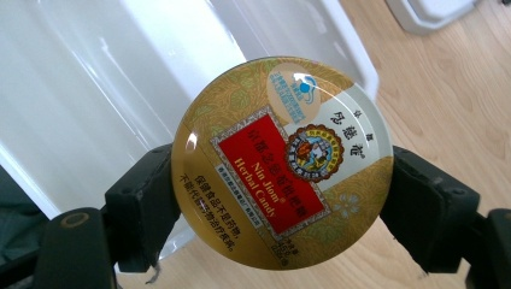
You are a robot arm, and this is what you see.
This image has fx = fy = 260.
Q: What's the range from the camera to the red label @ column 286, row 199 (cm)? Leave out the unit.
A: 7.6
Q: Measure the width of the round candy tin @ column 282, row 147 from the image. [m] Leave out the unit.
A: 0.064
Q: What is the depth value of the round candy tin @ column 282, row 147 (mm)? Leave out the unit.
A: 73
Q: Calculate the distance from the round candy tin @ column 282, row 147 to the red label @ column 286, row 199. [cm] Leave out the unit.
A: 1.6
